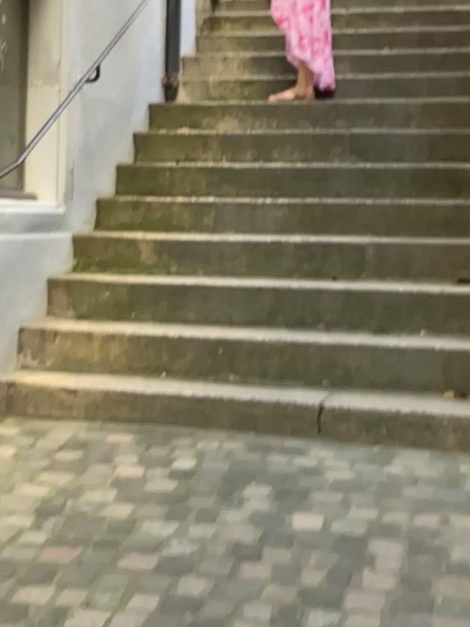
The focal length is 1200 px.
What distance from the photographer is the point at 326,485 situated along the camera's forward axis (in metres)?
3.63

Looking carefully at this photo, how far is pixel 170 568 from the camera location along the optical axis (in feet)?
10.1

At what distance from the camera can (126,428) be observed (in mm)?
4142

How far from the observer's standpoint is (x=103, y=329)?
4.82 meters

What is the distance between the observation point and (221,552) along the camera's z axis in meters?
3.18

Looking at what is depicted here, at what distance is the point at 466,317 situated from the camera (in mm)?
4596

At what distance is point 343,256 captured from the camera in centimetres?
499
